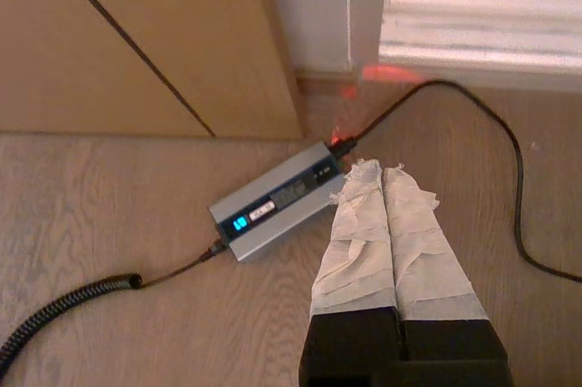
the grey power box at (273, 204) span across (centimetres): 10.1
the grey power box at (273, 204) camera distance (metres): 0.642
